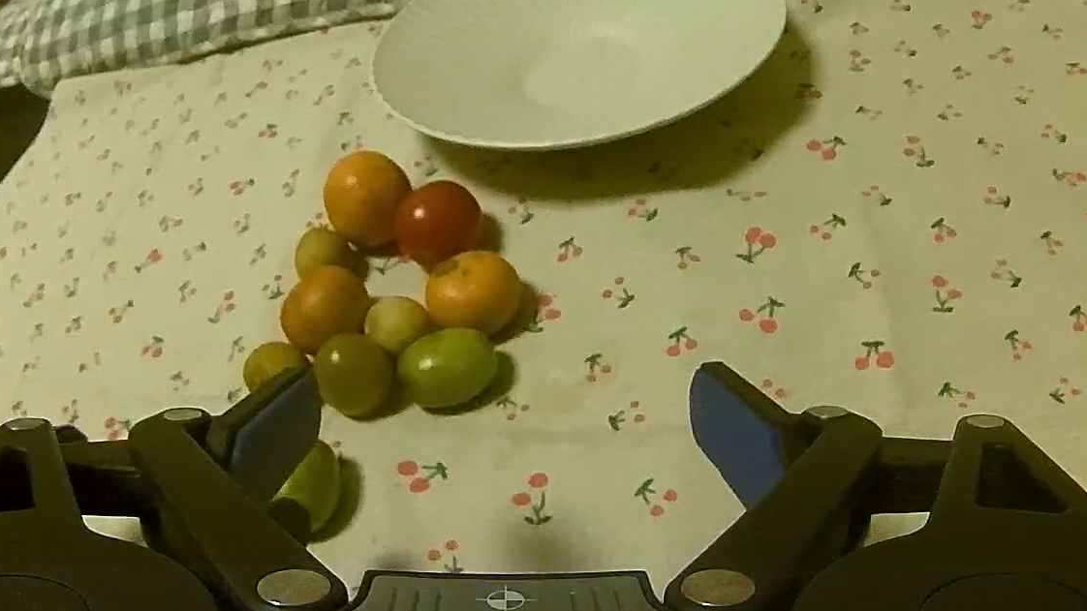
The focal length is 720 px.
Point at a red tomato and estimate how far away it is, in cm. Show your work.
Pixel: (439, 217)
Edges: (396, 241), (477, 202)
Span in the image = sqrt((477 - 396)^2 + (241 - 202)^2) = 90 px
Actual span ≈ 3.7 cm
Distance = focal length * actual span / span in the image = 720 * 3.7 / 90 = 29.6 cm
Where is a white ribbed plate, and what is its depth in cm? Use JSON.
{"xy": [563, 42], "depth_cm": 40.3}
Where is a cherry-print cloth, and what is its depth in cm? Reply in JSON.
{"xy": [961, 199], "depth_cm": 25.6}
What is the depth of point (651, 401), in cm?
23.0
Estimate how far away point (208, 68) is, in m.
0.51
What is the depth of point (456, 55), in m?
0.39
